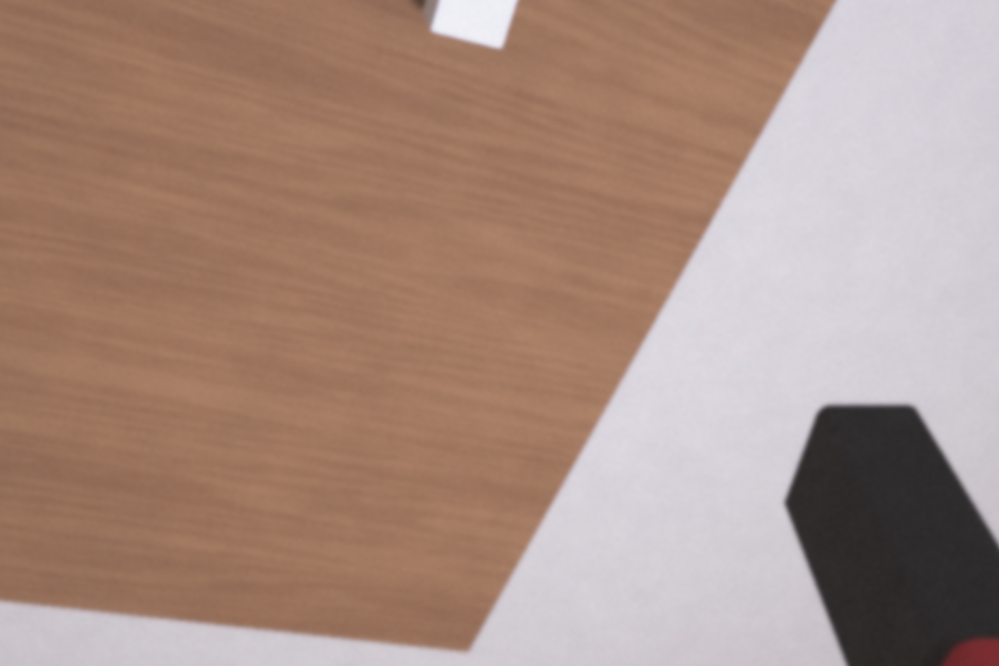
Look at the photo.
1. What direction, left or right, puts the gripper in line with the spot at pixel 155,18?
Left
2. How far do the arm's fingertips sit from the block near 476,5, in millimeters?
357 millimeters
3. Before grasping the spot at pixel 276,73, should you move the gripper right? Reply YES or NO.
NO
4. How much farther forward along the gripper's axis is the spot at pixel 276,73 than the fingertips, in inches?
14.4 inches
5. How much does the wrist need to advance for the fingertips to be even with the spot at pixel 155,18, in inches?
14.2 inches
